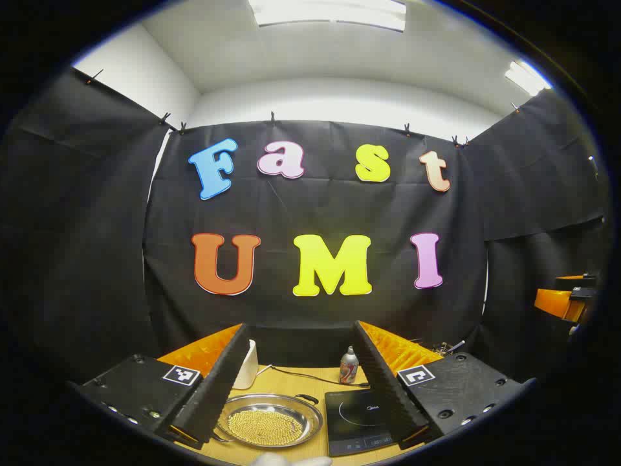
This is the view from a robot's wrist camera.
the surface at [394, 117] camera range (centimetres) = 104.0
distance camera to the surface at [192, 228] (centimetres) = 82.3
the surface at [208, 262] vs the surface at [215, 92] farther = surface at [215, 92]
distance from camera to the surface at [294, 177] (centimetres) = 89.4
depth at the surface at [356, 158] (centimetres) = 92.1
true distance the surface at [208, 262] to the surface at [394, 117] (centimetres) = 139.4
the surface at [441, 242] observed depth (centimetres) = 81.6
